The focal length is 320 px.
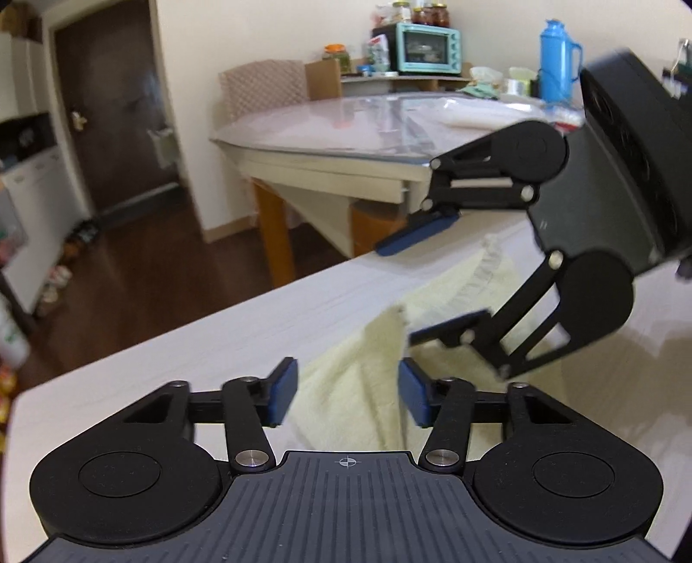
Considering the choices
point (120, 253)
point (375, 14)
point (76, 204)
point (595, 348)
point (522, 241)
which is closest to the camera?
point (595, 348)

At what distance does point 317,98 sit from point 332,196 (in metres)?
1.283

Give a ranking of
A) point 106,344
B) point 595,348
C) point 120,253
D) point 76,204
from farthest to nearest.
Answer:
point 76,204
point 120,253
point 106,344
point 595,348

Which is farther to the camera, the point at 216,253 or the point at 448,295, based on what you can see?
the point at 216,253

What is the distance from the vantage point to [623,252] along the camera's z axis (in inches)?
3.90

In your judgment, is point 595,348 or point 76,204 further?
point 76,204

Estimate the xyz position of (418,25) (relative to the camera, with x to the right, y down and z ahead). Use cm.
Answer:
(37.2, -136.2, 125.3)

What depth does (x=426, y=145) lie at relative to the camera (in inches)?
13.11

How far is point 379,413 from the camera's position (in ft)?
0.612

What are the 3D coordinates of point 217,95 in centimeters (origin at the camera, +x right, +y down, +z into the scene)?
(-64.6, -95.0, 131.3)

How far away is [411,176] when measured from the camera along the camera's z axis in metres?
0.301

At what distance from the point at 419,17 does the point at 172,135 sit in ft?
6.439

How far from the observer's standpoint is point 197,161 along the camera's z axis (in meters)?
1.469

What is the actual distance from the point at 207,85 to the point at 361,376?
1639 mm

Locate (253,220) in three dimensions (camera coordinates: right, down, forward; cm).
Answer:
(-54.8, -38.2, 181.0)

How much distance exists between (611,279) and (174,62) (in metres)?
1.759

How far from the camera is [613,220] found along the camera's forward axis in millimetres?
103

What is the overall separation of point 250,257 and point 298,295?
1382 mm

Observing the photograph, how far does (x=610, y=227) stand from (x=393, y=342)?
165 mm

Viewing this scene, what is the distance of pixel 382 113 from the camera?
0.548 metres

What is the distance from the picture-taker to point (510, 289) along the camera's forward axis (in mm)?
267

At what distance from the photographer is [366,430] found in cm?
17.8

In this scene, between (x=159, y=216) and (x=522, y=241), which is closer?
(x=522, y=241)
